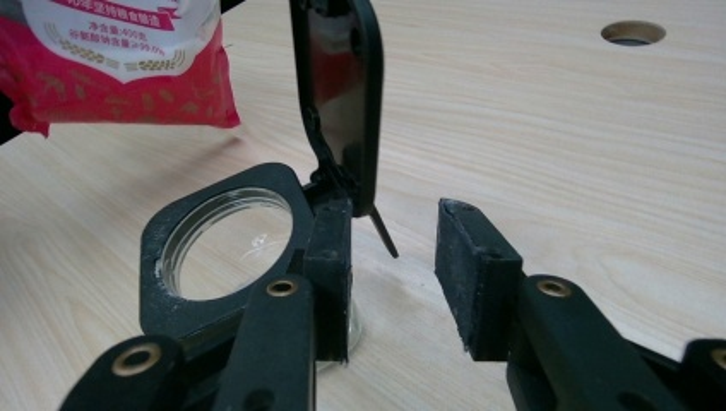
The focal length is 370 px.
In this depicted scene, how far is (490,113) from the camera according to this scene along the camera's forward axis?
0.984 feet

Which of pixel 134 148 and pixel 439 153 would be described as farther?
pixel 134 148

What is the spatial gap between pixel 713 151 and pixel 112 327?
39.5cm

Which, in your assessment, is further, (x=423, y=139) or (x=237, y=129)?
(x=237, y=129)

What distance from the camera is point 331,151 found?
13.7 cm

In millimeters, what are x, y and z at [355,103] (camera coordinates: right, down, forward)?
(-2, -30, 108)

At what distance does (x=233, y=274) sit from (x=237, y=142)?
14.5 cm

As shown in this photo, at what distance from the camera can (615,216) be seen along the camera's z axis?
21.7 centimetres

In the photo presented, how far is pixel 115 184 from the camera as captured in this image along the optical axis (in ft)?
1.09

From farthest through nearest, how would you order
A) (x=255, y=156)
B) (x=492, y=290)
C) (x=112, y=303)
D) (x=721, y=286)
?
1. (x=255, y=156)
2. (x=112, y=303)
3. (x=721, y=286)
4. (x=492, y=290)

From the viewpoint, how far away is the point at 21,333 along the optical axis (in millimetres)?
242

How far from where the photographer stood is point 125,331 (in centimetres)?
22.8

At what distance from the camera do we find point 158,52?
250mm

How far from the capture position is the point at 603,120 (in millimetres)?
271

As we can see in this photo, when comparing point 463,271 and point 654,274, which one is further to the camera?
point 654,274

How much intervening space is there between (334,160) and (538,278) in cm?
8.4

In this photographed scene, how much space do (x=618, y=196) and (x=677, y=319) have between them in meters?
0.08

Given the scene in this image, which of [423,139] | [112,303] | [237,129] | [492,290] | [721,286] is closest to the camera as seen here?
[492,290]

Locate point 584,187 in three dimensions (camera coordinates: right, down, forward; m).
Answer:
(0.141, -0.011, 0.234)

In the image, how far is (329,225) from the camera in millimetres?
88

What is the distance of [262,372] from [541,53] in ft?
1.25

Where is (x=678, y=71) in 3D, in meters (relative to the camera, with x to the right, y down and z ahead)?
(0.250, -0.106, 0.292)

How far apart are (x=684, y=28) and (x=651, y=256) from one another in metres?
0.26
